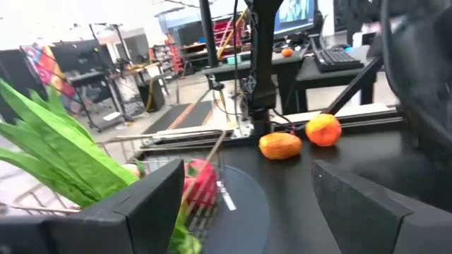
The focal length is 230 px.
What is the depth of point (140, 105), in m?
4.011
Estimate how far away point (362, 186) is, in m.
0.075
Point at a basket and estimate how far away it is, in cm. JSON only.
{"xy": [156, 148], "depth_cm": 68.1}
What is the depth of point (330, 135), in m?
0.501
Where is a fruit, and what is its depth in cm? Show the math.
Location: (323, 130)
Endpoints: (312, 118), (336, 142)
Size in pixels = √((336 − 312)² + (142 − 118)²) = 34 px
Actual size ≈ 7.2 cm
Depth = focal length × actual size ÷ size in pixels = 230 × 7.2 ÷ 34 = 48.7 cm
